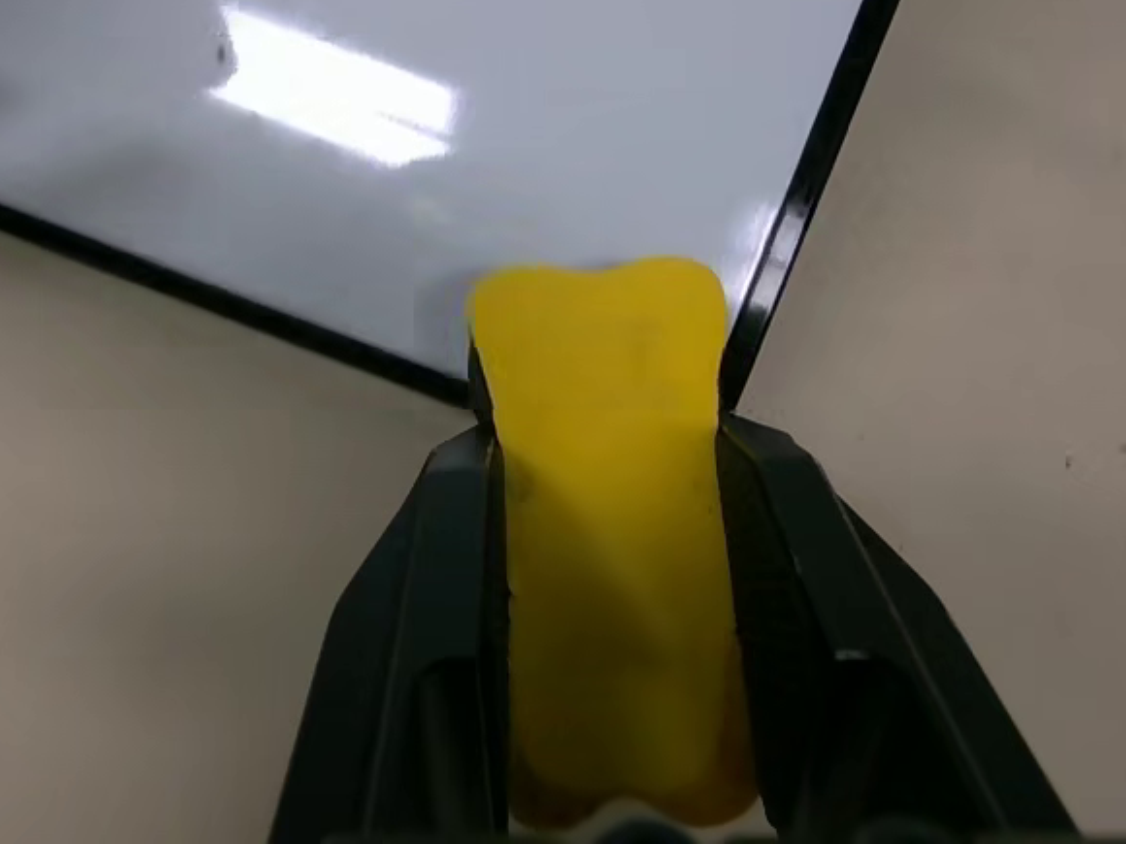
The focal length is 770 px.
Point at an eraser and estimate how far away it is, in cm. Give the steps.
Pixel: (608, 495)
Edge pixels: (594, 270), (631, 799)
Size in pixels = √((631 − 594)² + (799 − 270)²) = 530 px
Actual size ≈ 6.1 cm
Distance from the camera = focal length × actual size ÷ size in pixels = 770 × 6.1 ÷ 530 = 8.9 cm
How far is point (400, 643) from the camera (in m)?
0.063
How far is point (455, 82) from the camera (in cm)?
10.6
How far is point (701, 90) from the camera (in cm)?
10.4
